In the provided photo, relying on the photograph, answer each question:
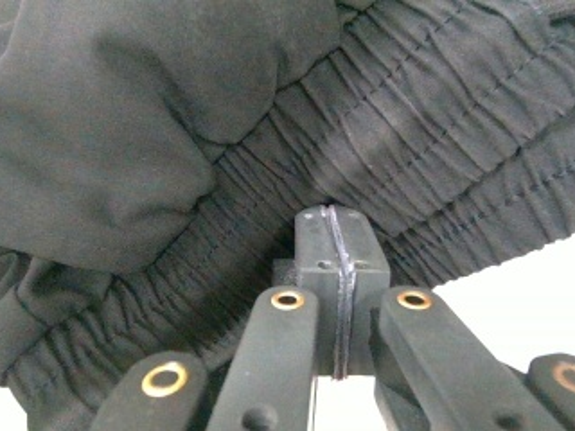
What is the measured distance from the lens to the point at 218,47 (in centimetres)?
7.8

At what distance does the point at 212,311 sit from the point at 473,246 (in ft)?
0.22

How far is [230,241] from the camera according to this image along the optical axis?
0.10 meters

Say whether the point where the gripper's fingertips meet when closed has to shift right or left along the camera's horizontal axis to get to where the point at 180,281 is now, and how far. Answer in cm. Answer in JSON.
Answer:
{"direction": "left", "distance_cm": 3.7}

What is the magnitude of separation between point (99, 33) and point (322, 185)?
0.06m

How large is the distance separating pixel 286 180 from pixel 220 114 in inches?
0.87

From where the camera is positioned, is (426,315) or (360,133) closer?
(426,315)

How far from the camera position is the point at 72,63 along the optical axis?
0.08 m

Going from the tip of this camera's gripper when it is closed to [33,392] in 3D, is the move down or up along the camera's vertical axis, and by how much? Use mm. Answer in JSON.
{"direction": "down", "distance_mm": 37}

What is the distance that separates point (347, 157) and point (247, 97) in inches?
1.04

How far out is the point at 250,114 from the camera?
0.09 metres

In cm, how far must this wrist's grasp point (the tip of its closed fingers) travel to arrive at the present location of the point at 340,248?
3.4

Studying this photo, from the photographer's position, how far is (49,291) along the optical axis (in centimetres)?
9.2

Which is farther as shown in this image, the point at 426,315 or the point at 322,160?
the point at 322,160

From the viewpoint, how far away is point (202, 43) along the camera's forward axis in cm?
7.7

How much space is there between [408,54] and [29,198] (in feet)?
0.29

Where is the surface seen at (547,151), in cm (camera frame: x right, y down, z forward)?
(6.0, -1.5, 8.9)

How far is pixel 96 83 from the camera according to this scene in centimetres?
7.8

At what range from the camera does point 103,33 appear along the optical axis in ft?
0.24

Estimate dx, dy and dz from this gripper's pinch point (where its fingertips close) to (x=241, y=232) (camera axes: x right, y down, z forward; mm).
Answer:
(-21, -3, -15)

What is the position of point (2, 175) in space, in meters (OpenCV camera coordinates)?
(-0.061, -0.009, 0.083)

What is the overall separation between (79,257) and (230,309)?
4.0cm

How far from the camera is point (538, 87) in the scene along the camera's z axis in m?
0.08

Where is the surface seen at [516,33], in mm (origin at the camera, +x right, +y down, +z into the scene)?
(48, -38, 81)
